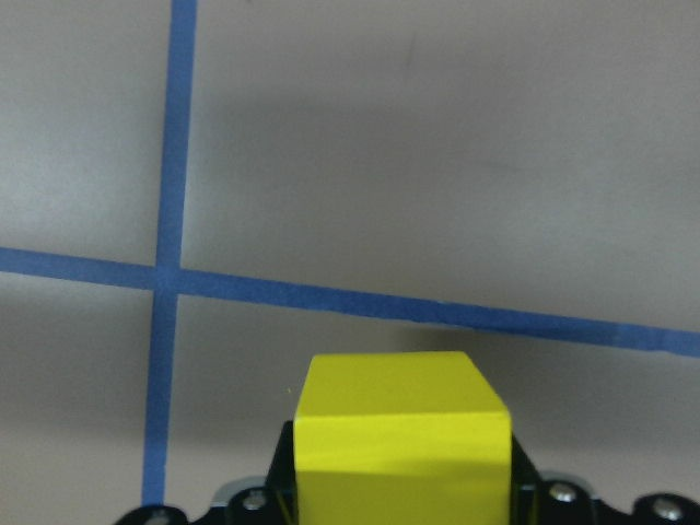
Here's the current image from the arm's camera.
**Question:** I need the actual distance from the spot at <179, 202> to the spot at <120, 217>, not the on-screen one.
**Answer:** 2.5 cm.

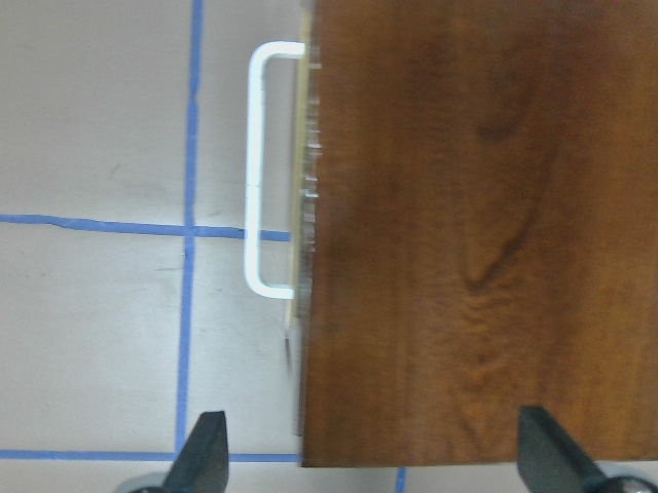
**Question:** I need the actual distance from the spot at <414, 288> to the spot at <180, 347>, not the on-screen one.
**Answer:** 29.7 cm.

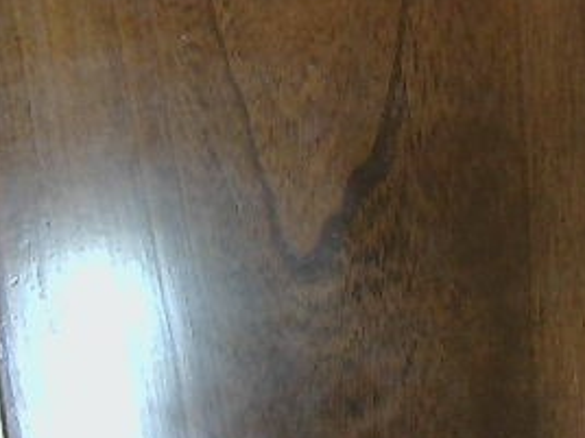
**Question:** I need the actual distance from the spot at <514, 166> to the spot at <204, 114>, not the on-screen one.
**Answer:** 9.7 cm.

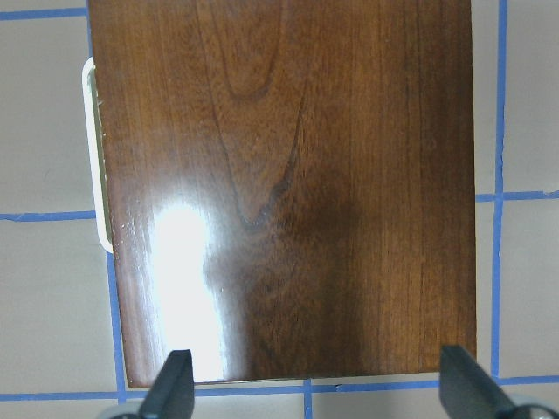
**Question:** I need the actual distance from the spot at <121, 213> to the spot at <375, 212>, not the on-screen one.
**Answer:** 17.8 cm.

